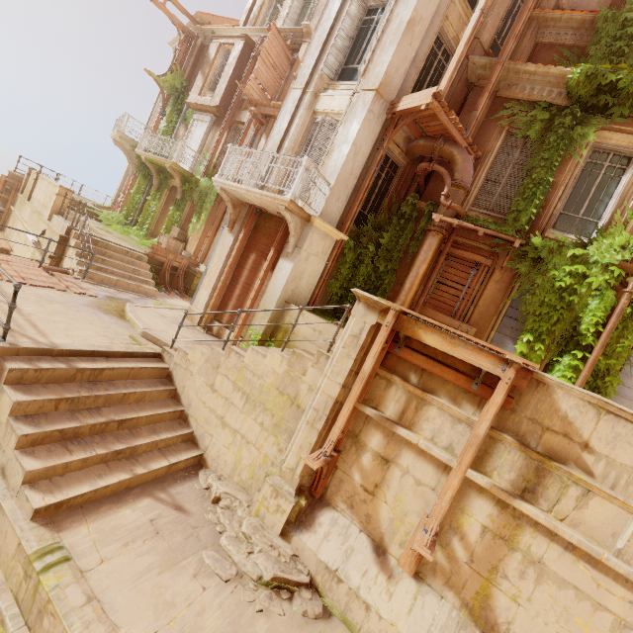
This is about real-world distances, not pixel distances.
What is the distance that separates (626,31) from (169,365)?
17.1 m

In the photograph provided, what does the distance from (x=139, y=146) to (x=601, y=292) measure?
21.3 metres

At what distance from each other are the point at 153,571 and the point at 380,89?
11381 millimetres

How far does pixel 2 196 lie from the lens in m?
17.8

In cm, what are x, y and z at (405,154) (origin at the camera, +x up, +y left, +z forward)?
(526, -288, 1030)

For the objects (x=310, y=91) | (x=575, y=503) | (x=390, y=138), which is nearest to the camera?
(x=575, y=503)

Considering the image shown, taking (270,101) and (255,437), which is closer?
(255,437)

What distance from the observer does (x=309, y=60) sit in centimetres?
1023

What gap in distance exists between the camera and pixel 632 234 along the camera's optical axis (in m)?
7.97

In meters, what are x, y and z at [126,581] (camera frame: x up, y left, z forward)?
(-3.30, 2.38, 3.95)

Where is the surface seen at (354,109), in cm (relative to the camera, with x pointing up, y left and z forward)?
(587, -108, 897)

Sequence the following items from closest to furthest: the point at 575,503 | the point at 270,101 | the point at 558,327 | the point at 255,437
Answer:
the point at 575,503, the point at 255,437, the point at 558,327, the point at 270,101

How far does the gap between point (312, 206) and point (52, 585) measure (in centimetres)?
850

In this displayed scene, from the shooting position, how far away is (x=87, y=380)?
233 inches

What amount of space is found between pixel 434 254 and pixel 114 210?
2363 centimetres

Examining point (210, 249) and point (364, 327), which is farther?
point (210, 249)

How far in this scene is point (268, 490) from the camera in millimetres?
5430

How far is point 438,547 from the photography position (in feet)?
15.3

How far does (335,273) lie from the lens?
32.5ft

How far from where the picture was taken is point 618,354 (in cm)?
793

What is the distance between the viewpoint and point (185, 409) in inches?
277

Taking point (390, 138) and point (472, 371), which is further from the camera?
point (390, 138)

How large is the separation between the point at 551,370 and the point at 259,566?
8355mm
